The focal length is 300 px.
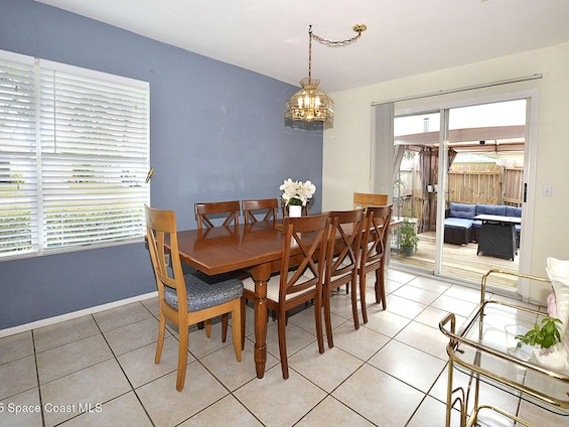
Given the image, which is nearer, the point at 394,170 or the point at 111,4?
the point at 111,4

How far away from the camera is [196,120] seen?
10.8 ft

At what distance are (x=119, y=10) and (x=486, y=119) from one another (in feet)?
12.7

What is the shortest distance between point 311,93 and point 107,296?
2.67 metres

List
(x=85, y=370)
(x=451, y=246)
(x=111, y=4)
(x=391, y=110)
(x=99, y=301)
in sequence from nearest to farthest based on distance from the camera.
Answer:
(x=85, y=370)
(x=111, y=4)
(x=99, y=301)
(x=391, y=110)
(x=451, y=246)

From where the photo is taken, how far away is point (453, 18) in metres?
2.44

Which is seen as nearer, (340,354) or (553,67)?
(340,354)

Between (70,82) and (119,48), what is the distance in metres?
0.57

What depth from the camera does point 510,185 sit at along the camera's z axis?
368 cm

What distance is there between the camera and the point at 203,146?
3358mm

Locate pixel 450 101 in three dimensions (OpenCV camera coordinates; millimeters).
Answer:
(1975, -1334, 3500)

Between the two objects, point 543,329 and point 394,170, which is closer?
point 543,329

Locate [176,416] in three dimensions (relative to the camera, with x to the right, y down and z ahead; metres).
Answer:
(-0.57, 1.08, 1.59)

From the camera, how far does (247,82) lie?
3709 millimetres

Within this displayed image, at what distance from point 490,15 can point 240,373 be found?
10.9 ft

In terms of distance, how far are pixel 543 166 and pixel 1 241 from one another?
4765 millimetres

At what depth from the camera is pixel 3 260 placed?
7.32ft

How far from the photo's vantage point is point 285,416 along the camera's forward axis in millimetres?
1591

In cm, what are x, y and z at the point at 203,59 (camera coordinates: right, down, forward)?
(-89, -170, 330)

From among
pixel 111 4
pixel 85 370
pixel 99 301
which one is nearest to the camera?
pixel 85 370

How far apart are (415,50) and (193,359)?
11.5 ft

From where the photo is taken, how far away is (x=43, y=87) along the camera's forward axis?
2.32 meters

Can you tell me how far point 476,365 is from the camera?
123 centimetres
